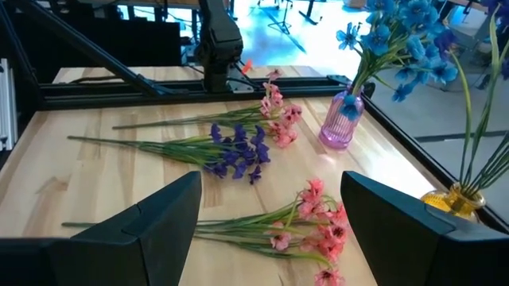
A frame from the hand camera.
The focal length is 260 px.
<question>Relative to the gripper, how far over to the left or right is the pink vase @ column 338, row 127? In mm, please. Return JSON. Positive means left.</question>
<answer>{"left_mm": -155}</answer>
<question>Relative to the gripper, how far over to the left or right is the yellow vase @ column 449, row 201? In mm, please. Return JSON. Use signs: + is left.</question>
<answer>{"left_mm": -223}</answer>
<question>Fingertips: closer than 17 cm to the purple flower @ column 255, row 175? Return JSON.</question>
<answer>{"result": false}</answer>
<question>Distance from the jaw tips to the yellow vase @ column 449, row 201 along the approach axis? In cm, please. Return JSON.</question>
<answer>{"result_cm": 16.3}</answer>
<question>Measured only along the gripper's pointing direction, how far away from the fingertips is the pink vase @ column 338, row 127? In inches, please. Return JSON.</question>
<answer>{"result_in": 15.1}</answer>
